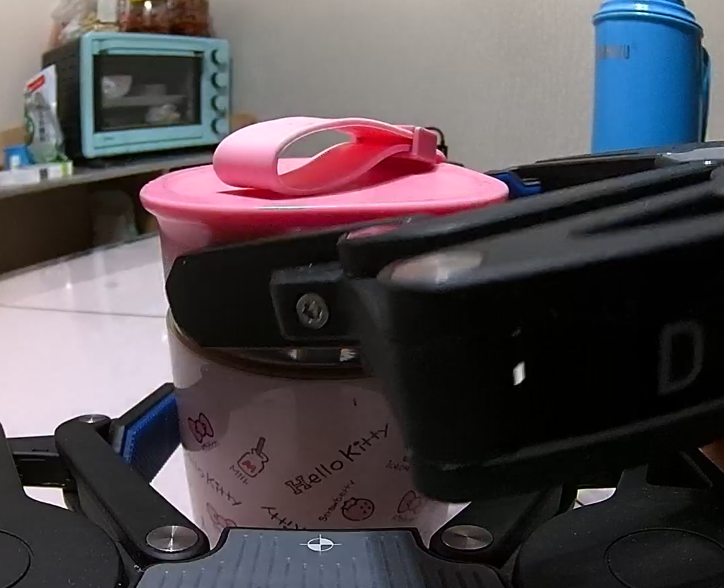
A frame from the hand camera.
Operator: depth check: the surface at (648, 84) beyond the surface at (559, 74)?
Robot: No.
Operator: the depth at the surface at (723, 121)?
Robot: Around 70.9 centimetres.
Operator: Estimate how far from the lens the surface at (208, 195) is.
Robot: Around 9.5 centimetres.
